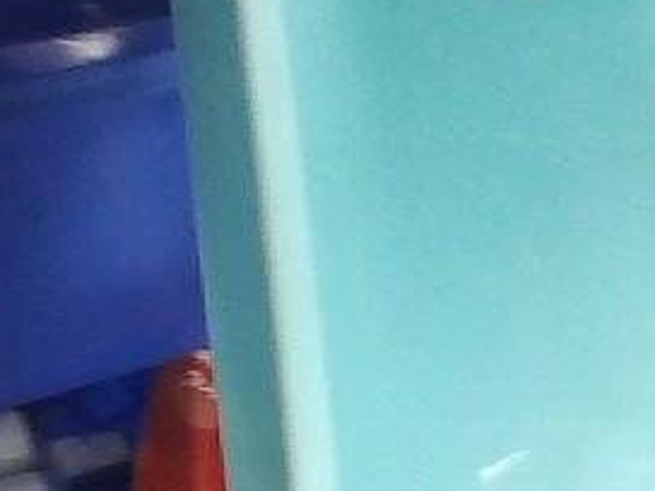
Need depth of the spot at pixel (386, 482) from the camera.
Roughly 192mm

What's the distance from my viewpoint to the spot at pixel (653, 451)?
Roughly 205mm

Give me the depth of the spot at pixel (355, 403).
Roughly 202mm

Estimate the distance that separates the spot at pixel (653, 451) and the spot at pixel (167, 338).
Roughly 351mm

